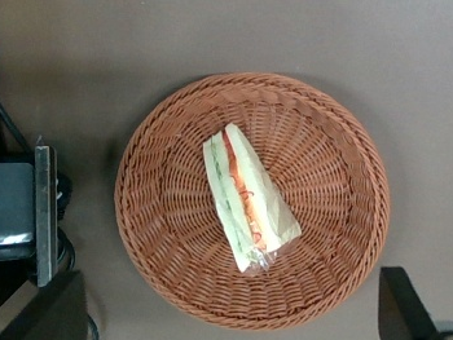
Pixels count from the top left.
[request] Between the basket near (x=319, y=157) and the plastic-wrapped sandwich, which one is actually smaller?
[reply] plastic-wrapped sandwich
[request] answer left or right: which way must the basket near (x=319, y=157) move to be horizontally centred in the image?
[reply] left
[request] As the camera sees it, how much left or right, up or down, and forward or back does the plastic-wrapped sandwich near (x=256, y=217) need to travel to get to the basket near (x=319, y=157)? (Unit: centimetres)
[reply] 6.3 to the right, 5.0 up, 8.6 forward
